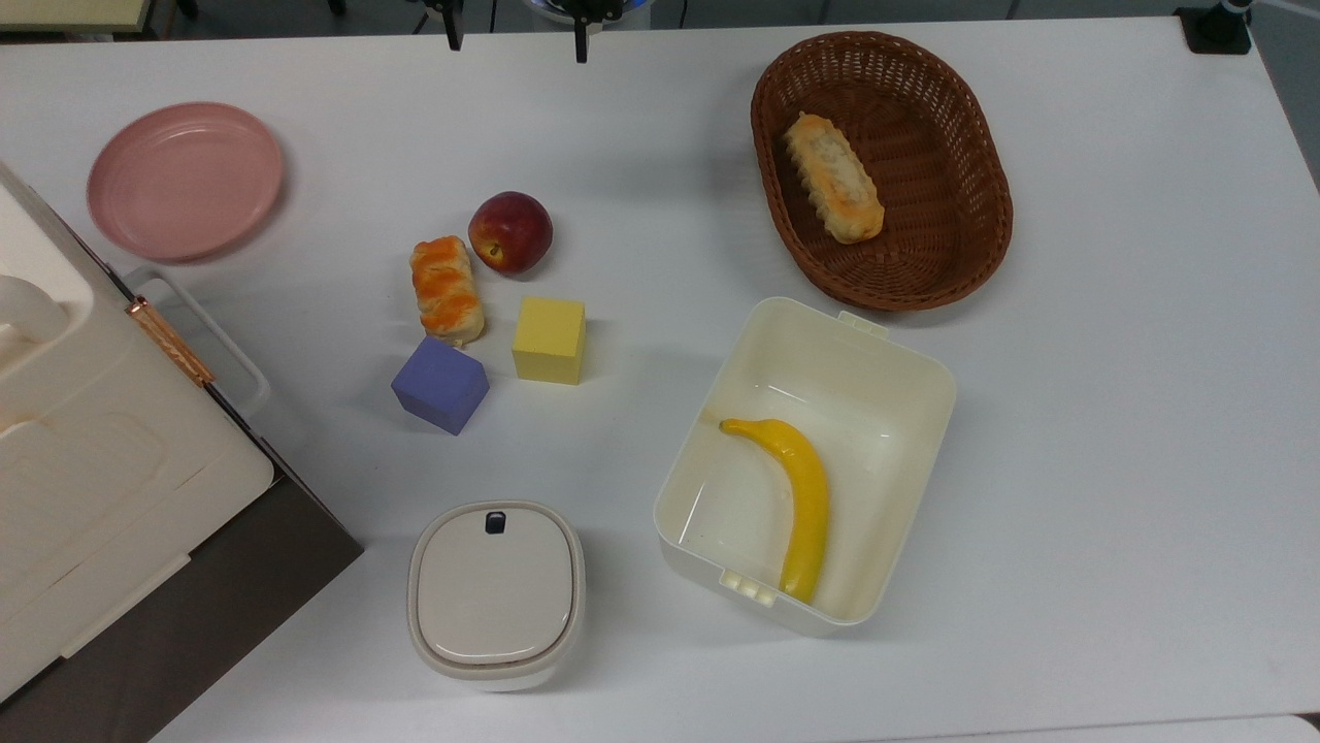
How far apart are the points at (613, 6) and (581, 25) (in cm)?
2.9
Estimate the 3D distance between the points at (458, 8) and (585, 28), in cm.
9.4
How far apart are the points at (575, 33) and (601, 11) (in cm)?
3.0
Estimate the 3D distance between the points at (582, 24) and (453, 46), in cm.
10.2
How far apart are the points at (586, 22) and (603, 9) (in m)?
0.02
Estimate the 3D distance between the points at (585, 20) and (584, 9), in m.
0.007
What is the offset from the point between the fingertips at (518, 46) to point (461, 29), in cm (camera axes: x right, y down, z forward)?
-4.1, -1.2, -0.4
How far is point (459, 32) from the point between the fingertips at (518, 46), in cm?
4.3
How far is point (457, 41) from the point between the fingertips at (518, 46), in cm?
4.4
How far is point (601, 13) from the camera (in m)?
0.63
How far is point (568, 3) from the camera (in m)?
0.62
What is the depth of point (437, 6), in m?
0.63
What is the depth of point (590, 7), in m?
0.63
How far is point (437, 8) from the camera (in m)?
0.64
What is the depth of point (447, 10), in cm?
64.1
